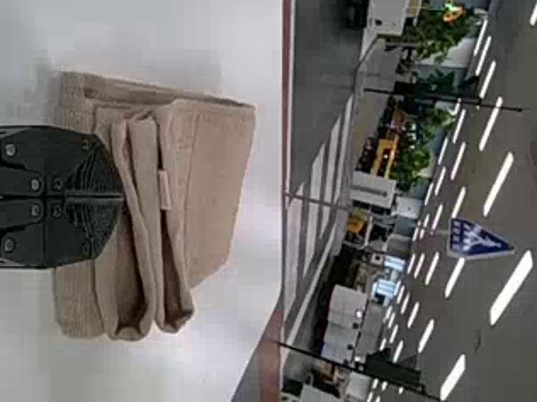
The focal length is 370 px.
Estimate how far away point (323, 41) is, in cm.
398.2
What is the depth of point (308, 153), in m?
4.430
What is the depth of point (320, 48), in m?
3.903
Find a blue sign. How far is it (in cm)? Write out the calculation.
Position in the image: (473, 243)
Opposite edges: (449, 239), (503, 239)
Size in the image = 503 - 449 = 54 px
Real size ≈ 41.6 cm
Depth = focal length × real size / size in the image = 370 × 41.6 / 54 = 285.0 cm
